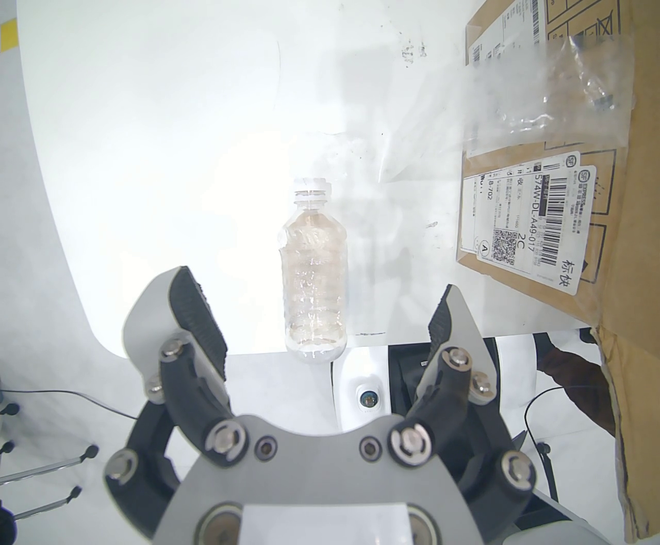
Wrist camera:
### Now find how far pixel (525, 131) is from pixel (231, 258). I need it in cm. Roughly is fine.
29 centimetres

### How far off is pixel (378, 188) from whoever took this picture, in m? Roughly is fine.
0.26 metres

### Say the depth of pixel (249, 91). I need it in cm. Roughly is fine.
23 centimetres

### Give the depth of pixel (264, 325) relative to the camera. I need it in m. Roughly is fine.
0.31 metres

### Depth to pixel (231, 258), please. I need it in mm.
281 millimetres

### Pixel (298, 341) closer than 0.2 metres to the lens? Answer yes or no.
No

